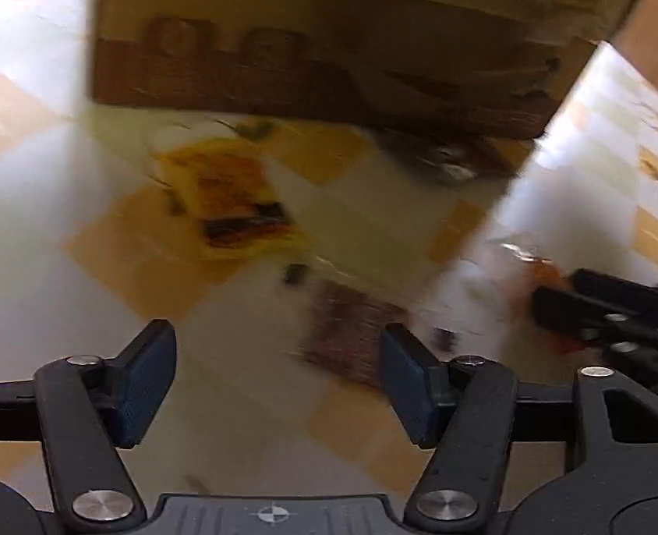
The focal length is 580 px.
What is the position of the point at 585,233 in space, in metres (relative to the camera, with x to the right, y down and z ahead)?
(0.156, -0.017, 0.328)

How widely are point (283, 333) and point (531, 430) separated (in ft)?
0.419

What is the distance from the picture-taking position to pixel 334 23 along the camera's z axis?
25.3 centimetres

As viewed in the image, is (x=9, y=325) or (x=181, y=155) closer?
(x=9, y=325)

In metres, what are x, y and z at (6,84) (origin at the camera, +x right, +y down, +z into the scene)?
(-0.159, -0.088, 0.245)

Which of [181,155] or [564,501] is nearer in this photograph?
[564,501]

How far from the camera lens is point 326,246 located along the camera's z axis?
252mm

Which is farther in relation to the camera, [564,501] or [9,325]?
[9,325]

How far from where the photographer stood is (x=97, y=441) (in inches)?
2.95

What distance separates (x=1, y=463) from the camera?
148 mm

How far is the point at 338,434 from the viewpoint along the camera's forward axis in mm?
196

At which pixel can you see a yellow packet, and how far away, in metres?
(226, 192), 0.234 metres

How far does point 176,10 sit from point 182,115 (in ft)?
0.193

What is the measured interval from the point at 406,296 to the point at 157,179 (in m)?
0.119

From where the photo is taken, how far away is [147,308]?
0.202 m

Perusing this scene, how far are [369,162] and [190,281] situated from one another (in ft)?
0.416

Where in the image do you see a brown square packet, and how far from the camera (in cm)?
(351, 328), 22.7 cm

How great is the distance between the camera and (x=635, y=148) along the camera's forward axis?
0.438m

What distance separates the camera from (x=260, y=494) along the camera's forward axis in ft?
0.579
